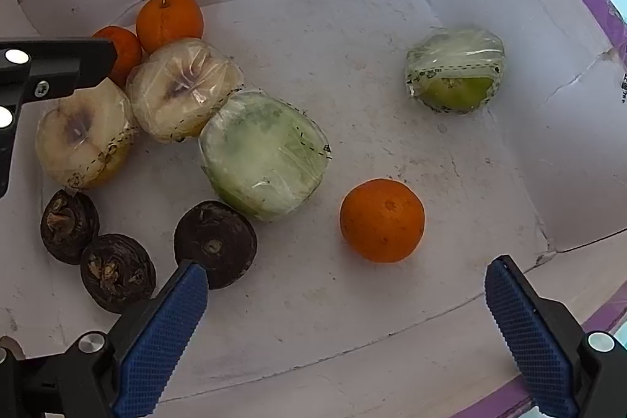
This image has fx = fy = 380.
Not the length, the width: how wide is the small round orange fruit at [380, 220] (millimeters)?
~42 mm

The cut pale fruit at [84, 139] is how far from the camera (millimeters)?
~162 mm

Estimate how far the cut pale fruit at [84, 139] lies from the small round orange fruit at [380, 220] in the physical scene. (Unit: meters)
~0.16 m

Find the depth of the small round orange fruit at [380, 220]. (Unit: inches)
~7 in

